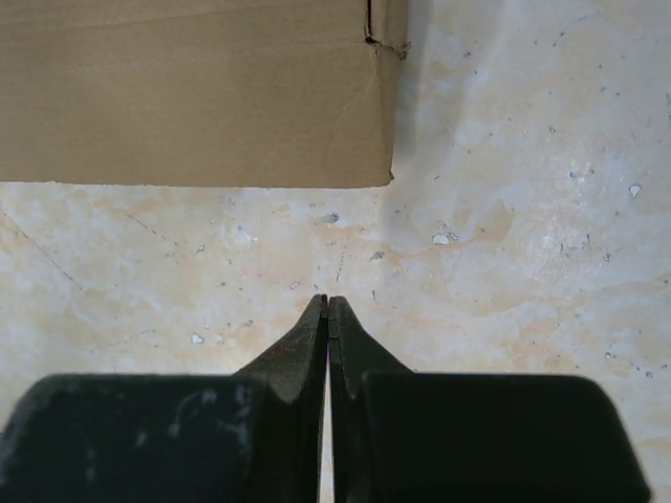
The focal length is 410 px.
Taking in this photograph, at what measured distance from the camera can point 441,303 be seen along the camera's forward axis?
0.217 meters

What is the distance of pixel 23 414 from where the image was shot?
0.105 ft

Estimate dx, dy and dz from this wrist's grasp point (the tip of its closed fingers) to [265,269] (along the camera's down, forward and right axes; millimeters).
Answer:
(-12, 88, -36)

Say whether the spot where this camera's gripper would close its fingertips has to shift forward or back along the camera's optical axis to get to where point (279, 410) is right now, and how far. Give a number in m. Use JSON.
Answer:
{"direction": "back", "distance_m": 0.108}

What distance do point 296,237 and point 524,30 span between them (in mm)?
141

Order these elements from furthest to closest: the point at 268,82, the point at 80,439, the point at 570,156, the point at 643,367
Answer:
the point at 643,367
the point at 570,156
the point at 268,82
the point at 80,439

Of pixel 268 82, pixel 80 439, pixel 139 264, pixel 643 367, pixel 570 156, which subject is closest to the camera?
pixel 80 439

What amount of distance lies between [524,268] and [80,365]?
318 mm

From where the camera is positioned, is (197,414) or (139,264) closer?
(197,414)

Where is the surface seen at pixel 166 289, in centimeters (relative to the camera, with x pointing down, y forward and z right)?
(2.2, 26.2, -10.8)

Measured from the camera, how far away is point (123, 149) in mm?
188

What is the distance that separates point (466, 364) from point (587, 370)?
60mm

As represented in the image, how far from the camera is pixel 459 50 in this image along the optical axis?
175mm

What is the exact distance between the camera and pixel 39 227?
0.894ft

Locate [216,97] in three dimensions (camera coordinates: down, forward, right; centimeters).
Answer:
(-6.2, 16.0, -4.7)

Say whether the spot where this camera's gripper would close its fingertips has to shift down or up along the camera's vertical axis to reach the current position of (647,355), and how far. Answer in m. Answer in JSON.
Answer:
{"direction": "down", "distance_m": 0.029}

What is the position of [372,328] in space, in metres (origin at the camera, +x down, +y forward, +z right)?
(0.042, 0.232, 0.021)

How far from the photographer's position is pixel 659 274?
0.185m

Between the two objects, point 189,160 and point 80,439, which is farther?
point 189,160

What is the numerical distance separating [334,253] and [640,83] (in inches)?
5.98

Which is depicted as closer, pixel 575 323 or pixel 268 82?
pixel 268 82

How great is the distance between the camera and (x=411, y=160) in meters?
0.196

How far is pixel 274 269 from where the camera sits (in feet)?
0.773

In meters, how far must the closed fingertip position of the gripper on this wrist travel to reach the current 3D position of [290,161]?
0.064

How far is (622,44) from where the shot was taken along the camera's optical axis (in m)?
0.160

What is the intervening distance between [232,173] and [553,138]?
0.463ft

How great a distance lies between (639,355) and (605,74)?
5.26 inches
